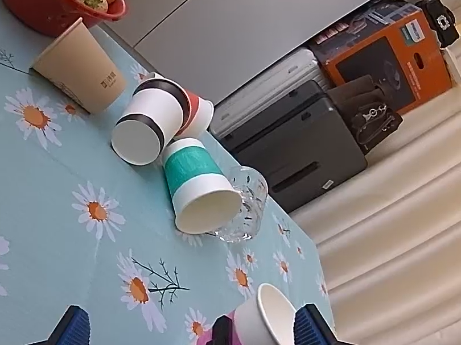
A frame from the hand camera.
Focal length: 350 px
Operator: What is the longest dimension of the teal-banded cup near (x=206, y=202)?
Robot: 0.108m
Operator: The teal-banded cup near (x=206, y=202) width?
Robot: 0.062m
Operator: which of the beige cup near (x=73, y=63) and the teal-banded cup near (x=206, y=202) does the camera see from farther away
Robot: the teal-banded cup
